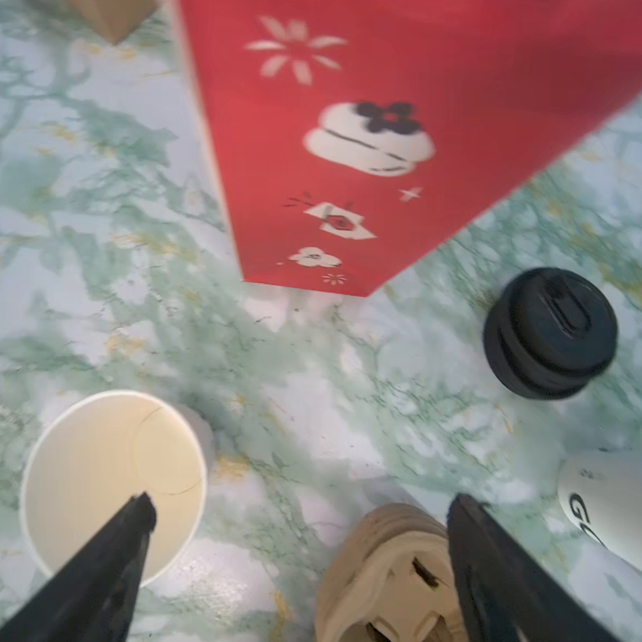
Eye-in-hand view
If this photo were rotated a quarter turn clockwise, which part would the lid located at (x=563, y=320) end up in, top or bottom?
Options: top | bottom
bottom
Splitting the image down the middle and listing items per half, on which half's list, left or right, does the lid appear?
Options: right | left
right
